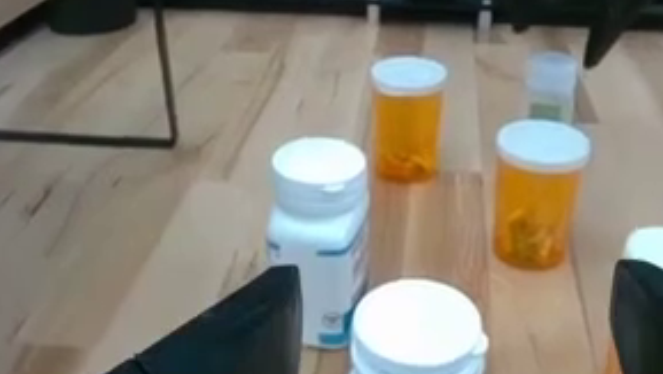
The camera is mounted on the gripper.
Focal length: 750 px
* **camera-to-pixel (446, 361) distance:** 209 mm.
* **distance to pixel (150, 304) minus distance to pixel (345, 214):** 55 mm.
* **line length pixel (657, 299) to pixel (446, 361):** 125 mm.
